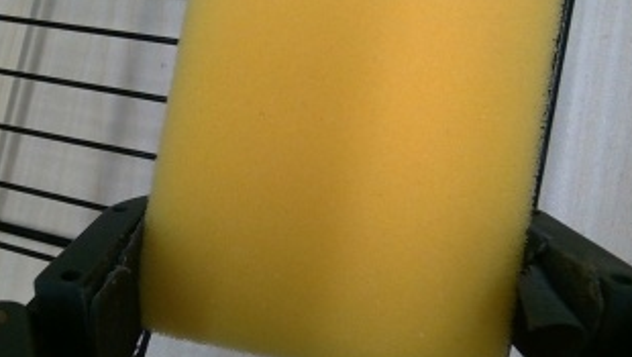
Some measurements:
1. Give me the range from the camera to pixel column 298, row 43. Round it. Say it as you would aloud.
three inches
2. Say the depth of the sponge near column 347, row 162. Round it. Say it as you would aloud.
three inches
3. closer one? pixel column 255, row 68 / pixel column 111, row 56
pixel column 255, row 68
